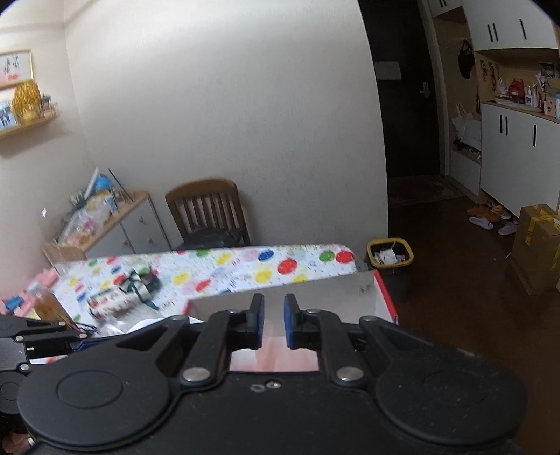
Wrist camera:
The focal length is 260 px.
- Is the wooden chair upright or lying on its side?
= Upright.
- How long would a straight line from the wooden chair seen at column 210, row 210 to the box seen at column 383, row 291 be? [mm] Roughly is fine. Leave out the unit.
= 1219
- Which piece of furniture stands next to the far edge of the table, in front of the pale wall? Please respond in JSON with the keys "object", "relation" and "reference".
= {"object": "wooden chair", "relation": "next to", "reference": "table"}
- Is the point seen at column 390, row 252 set back farther from the camera than the surface at column 54, row 276? Answer yes or no.
= Yes.
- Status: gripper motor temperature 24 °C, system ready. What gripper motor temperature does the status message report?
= The reported gripper motor temperature is 24 °C.
- Check which of the box seen at column 383, row 291 and the wooden chair seen at column 210, row 210 is farther from the camera.
= wooden chair
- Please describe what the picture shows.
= The picture shows a room seen from behind a black robotic gripper, with a colourful patterned tablecloth on a table, an open white box in front of the gripper, a wooden chair against a pale wall, and white cabinets to the right.
- In terms of distance to the camera, which is greater: the surface at column 360, row 380 or the surface at column 108, row 81?
= surface at column 108, row 81
